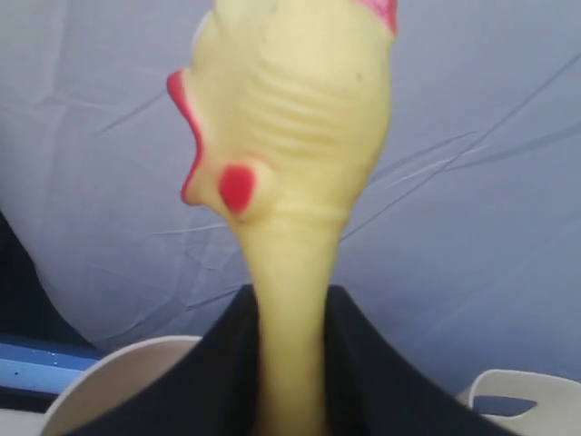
<question>Camera-to-surface at (446, 231) range? Roughly is fine. Don't use digits.</question>
<answer>forty centimetres</answer>
<question>Farther one, the surface at (202, 276) or the surface at (214, 81)?</question>
<answer>the surface at (202, 276)</answer>
<question>Distance, the surface at (576, 97) to the surface at (531, 159)? Roughly is fine. Don't use digits.</question>
<answer>five centimetres</answer>
<question>What is the depth value of the surface at (387, 383)? Roughly is fine. Don't use digits.</question>
<answer>seven centimetres</answer>
<question>Which is farther from the spot the photo was taken from, the surface at (576, 97) or the surface at (253, 254)?</question>
<answer>the surface at (576, 97)</answer>
